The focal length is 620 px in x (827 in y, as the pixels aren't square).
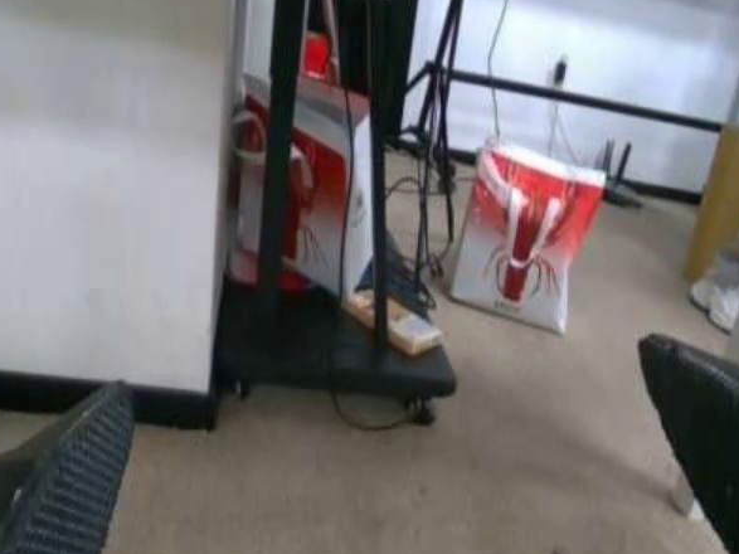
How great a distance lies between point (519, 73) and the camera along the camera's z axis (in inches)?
117.78

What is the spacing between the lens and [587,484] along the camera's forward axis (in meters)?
1.02

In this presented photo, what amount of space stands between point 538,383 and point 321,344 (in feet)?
1.62

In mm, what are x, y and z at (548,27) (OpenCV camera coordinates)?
(828, -860, 2954)

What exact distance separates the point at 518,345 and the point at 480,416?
0.32 metres

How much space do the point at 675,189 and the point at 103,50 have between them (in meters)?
3.14

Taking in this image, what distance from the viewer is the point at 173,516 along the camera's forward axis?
0.77 metres

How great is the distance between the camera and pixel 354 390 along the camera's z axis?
1017 millimetres

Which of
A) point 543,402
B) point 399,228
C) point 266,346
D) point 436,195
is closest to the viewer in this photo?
point 266,346

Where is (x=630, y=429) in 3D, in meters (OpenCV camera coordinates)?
(0.506, 0.226, 1.209)

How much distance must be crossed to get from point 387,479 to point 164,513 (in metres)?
0.33

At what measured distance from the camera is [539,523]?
3.008 ft

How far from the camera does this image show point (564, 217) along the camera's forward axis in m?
1.44

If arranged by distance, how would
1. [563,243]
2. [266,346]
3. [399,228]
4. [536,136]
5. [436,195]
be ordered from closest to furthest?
[266,346]
[563,243]
[399,228]
[436,195]
[536,136]

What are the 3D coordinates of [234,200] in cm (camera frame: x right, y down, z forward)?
(-24.0, -9.9, 109.7)

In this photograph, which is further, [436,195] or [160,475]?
[436,195]

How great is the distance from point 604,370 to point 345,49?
65.18 inches

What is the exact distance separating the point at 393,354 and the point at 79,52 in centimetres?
60.2

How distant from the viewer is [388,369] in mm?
1035

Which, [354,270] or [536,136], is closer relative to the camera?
[354,270]

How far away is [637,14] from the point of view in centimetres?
299.6

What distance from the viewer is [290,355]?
3.303 ft

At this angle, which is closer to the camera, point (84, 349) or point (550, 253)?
point (84, 349)
